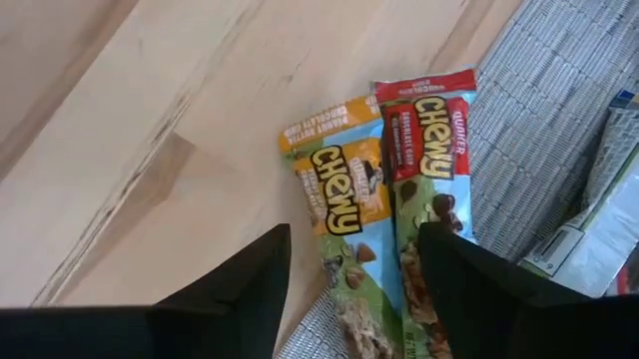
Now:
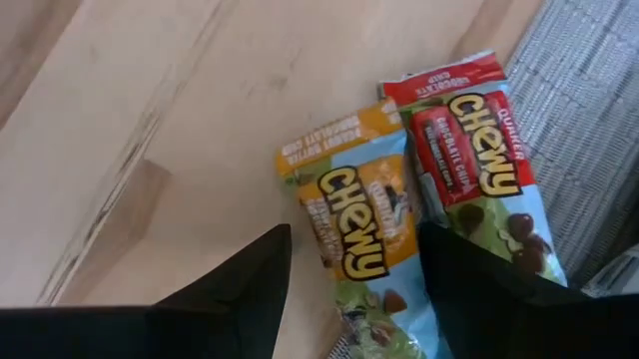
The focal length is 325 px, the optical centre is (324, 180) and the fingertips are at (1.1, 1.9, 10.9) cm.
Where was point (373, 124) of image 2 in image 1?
[357, 113]
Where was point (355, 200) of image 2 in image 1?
[339, 172]
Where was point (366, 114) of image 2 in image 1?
[353, 105]
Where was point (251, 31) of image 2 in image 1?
[267, 37]
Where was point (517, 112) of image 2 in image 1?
[480, 114]
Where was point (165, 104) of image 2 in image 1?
[194, 89]
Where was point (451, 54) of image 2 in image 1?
[429, 63]
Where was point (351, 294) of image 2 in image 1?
[332, 246]
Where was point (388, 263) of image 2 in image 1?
[362, 222]
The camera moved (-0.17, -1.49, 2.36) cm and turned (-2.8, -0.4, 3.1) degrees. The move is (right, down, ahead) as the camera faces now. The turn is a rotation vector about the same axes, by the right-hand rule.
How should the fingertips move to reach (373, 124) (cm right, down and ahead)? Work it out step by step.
Match in image 1: (357, 113)
Lens distortion: small
Corrected for the turn = (357, 113) rotated by (2.8, 0.4, -3.1) degrees = (356, 94)
Shift in y = 94 - 124 = -30 px
Pixels from centre = 94 - 180 = -86 px
Depth = (focal length * move down - pixels from centre * move ahead) / shift = (325 * (-1.49) - (-86) * 2.36) / (-30) = (-484.25 - (-202.96)) / (-30) = -281.29 / (-30) = 9.4 cm
Right of the camera = (x - centre x) * depth / focal length = (373 - 324) * 9.4 / 325 = 1.4 cm
Down from the camera = (y - centre y) * depth / focal length = (124 - 180) * 9.4 / 325 = -1.6 cm
Offset = (right, down, depth) - fingertips = (1.4, -1.6, 9.4) - (1.1, 1.9, 10.9) = (0.3, -3.5, -1.5) cm
Would the fingertips close on that exact spot? no
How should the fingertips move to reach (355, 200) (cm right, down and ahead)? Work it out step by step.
Match in image 1: (339, 172)
Lens distortion: small
Corrected for the turn = (339, 172) rotated by (2.8, 0.4, -3.1) degrees = (340, 155)
Shift in y = 155 - 200 = -45 px
Pixels from centre = 155 - 180 = -25 px
Depth = (focal length * move down - pixels from centre * move ahead) / shift = (325 * (-1.49) - (-25) * 2.36) / (-45) = (-484.25 - (-59)) / (-45) = -425.25 / (-45) = 9.4 cm
Right of the camera = (x - centre x) * depth / focal length = (355 - 324) * 9.4 / 325 = 0.9 cm
Down from the camera = (y - centre y) * depth / focal length = (200 - 180) * 9.4 / 325 = 0.6 cm
Offset = (right, down, depth) - fingertips = (0.9, 0.6, 9.4) - (1.1, 1.9, 10.9) = (-0.2, -1.3, -1.5) cm
Would the fingertips close on that exact spot? maybe
